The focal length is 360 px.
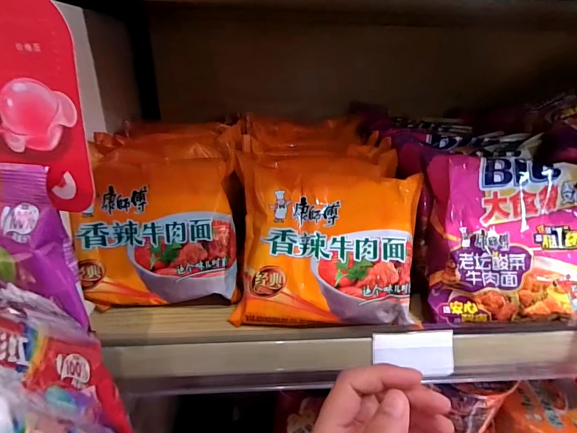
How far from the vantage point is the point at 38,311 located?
247 millimetres

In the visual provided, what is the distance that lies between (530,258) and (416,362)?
134mm

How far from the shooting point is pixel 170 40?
0.516 meters

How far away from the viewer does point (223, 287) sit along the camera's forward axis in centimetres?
33.3

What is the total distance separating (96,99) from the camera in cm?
41.3

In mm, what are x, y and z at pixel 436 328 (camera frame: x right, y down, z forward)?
(132, 100, 312)

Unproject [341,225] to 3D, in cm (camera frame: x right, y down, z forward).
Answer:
(4.8, 0.9, 31.6)

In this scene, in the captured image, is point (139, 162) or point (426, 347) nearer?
point (426, 347)

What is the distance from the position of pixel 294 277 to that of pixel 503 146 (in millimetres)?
282

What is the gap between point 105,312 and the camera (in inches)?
13.69

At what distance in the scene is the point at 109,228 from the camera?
1.110 feet

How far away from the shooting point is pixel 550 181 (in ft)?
1.033

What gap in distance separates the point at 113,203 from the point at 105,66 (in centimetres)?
19.8

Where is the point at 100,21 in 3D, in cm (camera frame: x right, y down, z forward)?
(-22.1, -23.0, 43.1)

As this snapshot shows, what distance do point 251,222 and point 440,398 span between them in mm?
209

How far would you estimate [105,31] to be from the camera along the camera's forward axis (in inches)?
17.27

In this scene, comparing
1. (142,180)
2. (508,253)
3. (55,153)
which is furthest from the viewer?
(142,180)

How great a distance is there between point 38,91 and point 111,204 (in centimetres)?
15.9

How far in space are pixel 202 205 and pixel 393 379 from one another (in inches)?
8.57

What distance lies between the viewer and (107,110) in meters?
0.438

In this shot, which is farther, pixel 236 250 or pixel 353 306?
pixel 236 250

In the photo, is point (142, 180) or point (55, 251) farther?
point (142, 180)

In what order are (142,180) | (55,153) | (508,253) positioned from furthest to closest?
(142,180)
(508,253)
(55,153)
